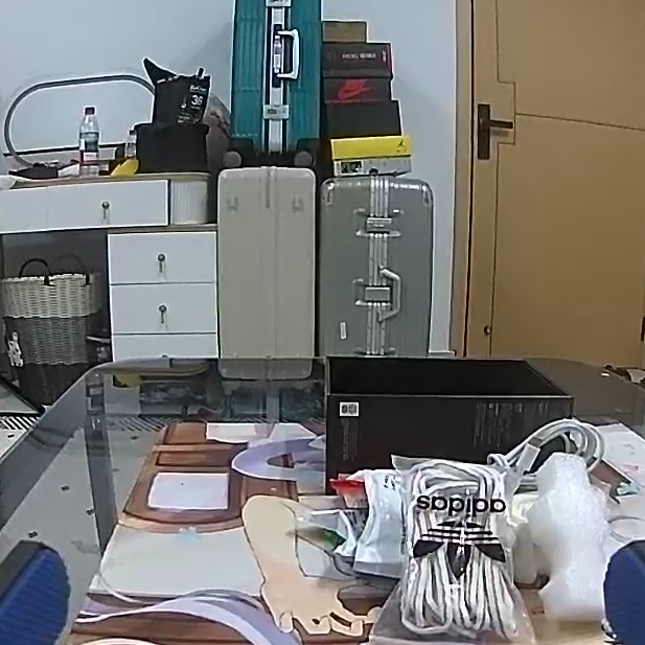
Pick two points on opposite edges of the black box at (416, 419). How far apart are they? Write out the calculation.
True span ≈ 16.2 cm
Edge pixels: (325, 419), (555, 419)
Apparent span = 555 - 325 = 230 px
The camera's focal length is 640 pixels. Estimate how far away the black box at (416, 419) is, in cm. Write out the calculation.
Depth = focal length * true span / apparent span = 640 * 16.2 / 230 = 45.1 cm
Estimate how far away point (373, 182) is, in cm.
186.8
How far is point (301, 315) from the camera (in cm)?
196.5
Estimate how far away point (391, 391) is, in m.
0.522
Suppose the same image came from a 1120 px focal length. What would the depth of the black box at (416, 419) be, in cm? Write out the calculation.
Depth = focal length * true span / apparent span = 1120 * 16.2 / 230 = 78.9 cm
